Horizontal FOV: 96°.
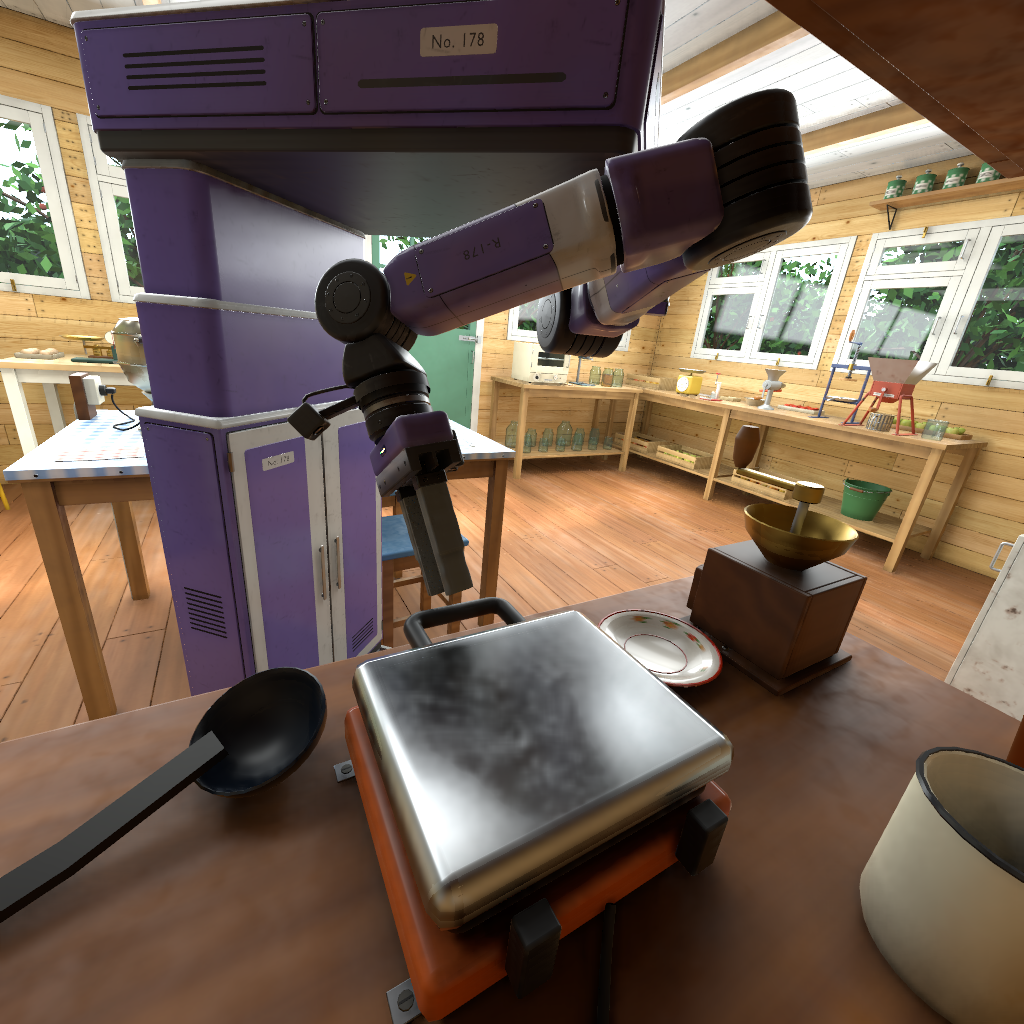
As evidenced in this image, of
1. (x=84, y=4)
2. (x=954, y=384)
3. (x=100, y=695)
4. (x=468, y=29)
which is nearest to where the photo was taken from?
(x=468, y=29)

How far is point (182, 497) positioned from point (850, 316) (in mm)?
4275

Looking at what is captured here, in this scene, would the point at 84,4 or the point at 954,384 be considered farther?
the point at 954,384

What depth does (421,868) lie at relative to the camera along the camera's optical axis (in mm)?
216

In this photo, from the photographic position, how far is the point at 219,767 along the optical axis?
1.109 ft

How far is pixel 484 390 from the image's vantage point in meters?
4.227

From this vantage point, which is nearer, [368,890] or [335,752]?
[368,890]

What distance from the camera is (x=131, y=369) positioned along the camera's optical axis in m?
1.313

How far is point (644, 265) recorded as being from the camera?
0.411 m

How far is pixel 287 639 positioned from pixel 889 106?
3.659 meters

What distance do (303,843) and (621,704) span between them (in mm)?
228

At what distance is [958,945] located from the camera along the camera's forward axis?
0.771ft

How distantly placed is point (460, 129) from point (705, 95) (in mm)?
2832

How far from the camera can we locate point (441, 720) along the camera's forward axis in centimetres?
29.1

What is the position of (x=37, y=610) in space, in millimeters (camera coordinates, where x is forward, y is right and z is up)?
(1756, -1800, -374)

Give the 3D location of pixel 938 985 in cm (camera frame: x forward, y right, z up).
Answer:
(24.4, 22.5, -25.0)

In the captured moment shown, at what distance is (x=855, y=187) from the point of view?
3324mm

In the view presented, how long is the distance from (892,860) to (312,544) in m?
0.998

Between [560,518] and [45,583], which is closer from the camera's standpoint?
[45,583]

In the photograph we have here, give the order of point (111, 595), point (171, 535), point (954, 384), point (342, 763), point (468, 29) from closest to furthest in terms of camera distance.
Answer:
point (342, 763) → point (468, 29) → point (171, 535) → point (111, 595) → point (954, 384)

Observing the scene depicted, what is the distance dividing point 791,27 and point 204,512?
264.2cm

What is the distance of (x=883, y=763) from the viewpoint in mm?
409

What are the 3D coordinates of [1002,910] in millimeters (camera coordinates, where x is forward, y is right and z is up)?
(220, 233, -189)
